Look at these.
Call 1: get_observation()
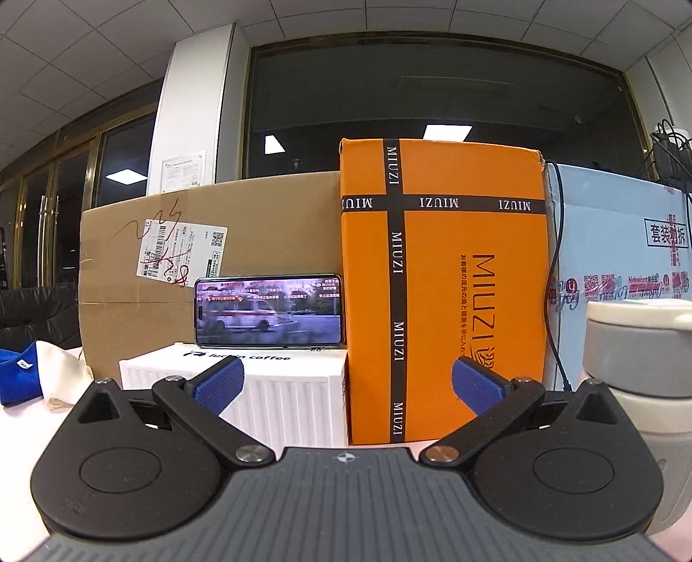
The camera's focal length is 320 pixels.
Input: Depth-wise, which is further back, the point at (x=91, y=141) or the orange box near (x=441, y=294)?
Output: The point at (x=91, y=141).
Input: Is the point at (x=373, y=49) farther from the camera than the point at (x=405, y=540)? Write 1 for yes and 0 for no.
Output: 1
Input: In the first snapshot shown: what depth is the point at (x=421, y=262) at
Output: 28.1cm.
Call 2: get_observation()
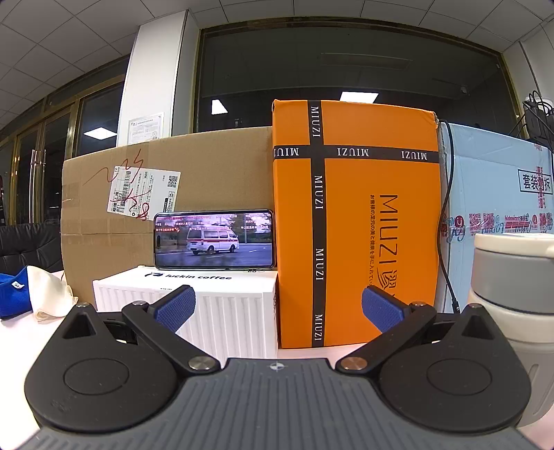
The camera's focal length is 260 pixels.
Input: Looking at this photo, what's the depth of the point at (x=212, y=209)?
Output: 34.6cm.
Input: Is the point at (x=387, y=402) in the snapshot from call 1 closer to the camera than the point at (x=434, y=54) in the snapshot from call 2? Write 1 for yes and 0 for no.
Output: 1
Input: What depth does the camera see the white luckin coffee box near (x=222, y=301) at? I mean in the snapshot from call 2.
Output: 23.7cm.
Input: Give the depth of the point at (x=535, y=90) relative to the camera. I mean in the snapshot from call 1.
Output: 226.6cm.
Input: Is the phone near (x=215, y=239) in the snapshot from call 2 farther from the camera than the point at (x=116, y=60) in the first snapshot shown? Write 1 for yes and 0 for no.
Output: 0
